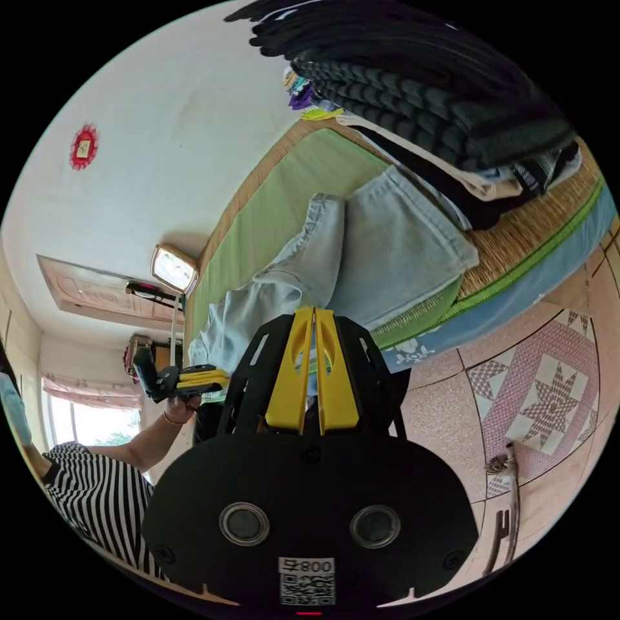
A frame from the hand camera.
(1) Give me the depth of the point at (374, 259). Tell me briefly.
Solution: 23.8 centimeters from the camera.
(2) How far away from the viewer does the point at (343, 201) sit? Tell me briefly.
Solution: 27.4 centimeters or so.
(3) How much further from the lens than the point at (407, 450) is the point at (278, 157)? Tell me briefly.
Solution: 53.7 centimeters farther.
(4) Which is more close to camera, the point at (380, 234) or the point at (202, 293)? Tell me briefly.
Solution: That would be the point at (380, 234).
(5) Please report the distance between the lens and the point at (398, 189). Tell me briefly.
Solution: The point at (398, 189) sits about 22.1 centimeters away.
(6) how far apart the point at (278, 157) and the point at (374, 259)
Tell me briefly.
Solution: It's about 71.2 centimeters.
